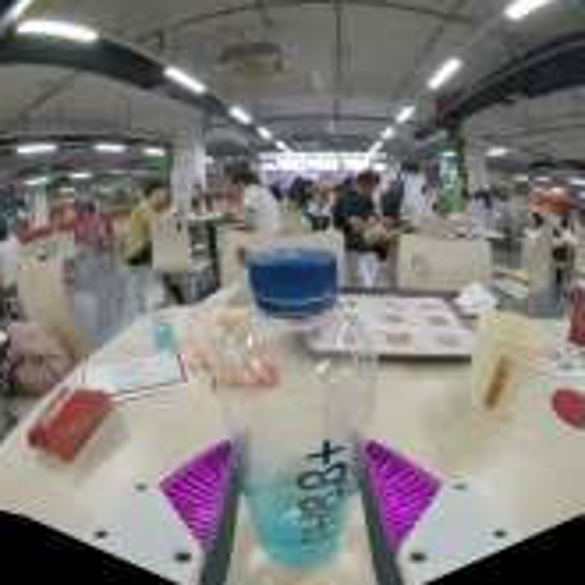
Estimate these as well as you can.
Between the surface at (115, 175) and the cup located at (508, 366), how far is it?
about 28.0 feet
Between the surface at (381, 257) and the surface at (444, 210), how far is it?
about 2.3 feet
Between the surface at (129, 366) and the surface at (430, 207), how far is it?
about 8.0 feet
